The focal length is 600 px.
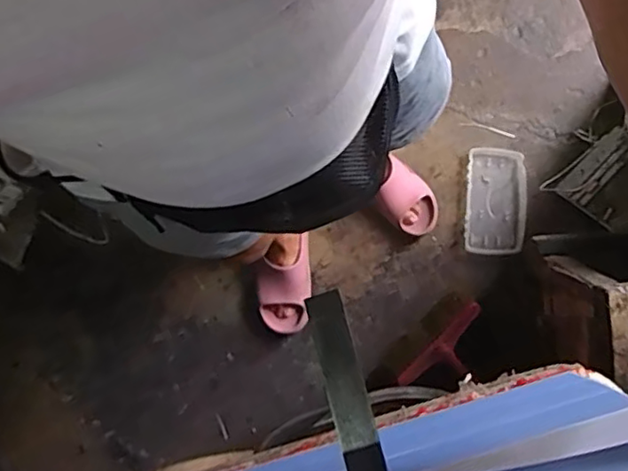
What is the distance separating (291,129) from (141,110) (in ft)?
0.31

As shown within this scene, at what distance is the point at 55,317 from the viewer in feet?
5.14

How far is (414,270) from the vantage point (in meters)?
1.42

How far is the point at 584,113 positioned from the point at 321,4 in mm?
1300

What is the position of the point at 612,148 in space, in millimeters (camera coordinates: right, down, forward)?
(731, -210, 1369)

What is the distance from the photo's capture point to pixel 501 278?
4.630 ft

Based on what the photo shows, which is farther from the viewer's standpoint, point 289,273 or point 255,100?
point 289,273

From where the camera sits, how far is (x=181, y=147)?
0.36m

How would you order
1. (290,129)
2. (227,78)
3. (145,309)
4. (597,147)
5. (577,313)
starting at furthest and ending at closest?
(145,309) > (597,147) > (577,313) > (290,129) > (227,78)

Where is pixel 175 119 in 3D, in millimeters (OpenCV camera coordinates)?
(-72, -64, 331)

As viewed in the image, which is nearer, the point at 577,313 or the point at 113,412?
the point at 577,313

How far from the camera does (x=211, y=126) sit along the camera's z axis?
34.4 centimetres

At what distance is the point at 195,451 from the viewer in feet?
4.72

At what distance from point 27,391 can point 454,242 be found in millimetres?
1036

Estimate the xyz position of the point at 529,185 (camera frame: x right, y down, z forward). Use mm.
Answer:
(526, -121, 1410)

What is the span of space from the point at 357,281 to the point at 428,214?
9.03 inches

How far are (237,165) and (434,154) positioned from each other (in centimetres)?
111.3

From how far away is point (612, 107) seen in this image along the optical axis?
4.575 ft

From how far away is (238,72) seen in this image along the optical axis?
12.16 inches

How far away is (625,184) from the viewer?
1.36 meters

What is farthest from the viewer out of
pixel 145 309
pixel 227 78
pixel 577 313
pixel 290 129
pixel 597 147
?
pixel 145 309

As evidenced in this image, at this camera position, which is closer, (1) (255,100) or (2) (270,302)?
(1) (255,100)

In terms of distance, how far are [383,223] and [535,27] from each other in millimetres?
648
